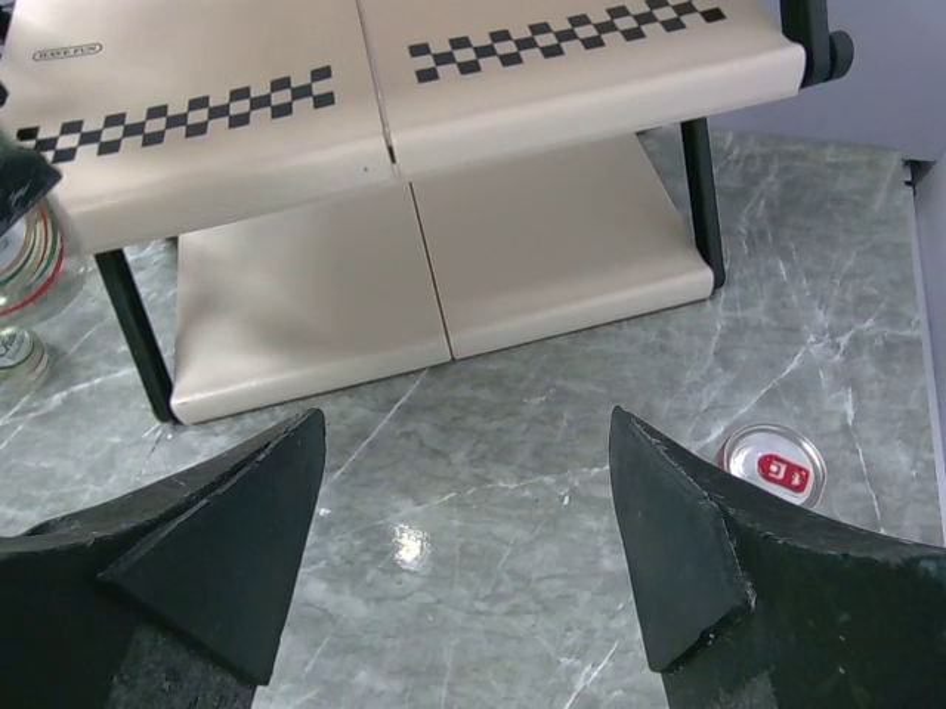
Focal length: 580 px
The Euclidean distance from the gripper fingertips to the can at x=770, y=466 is 362mm.
